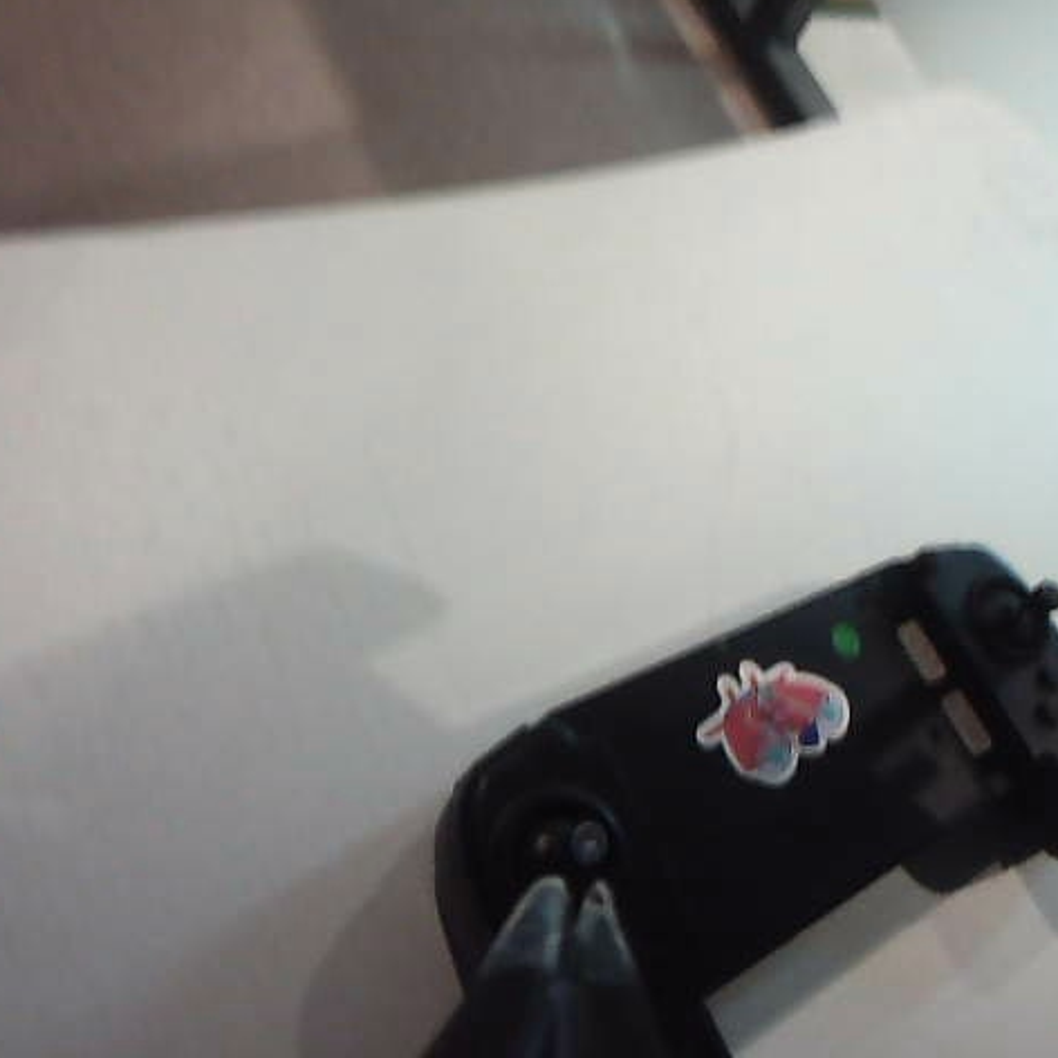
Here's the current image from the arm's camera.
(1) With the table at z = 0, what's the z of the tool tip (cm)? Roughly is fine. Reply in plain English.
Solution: To bring its tips level with the table, the hand must descend 19 centimetres.
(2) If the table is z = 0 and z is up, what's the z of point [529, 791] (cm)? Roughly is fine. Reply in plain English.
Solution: Point [529, 791] is 3 centimetres above the table.
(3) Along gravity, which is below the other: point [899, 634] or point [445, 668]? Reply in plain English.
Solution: Of point [899, 634] and point [445, 668], point [445, 668] is lower.
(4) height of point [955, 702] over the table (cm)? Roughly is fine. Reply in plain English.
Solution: Relative to the table, the height of point [955, 702] is 3 centimetres.
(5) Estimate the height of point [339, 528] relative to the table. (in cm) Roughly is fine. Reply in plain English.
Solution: Measured up from the table, point [339, 528] is at 0 centimetres.
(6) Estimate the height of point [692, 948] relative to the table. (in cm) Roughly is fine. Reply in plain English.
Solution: Relative to the table, the height of point [692, 948] is 3 centimetres.
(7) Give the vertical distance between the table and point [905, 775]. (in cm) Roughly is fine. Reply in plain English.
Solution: Relative to the table, the height of point [905, 775] is 3 centimetres.
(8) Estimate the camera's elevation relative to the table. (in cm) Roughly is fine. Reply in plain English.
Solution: The lens's height over the table is 28 centimetres.
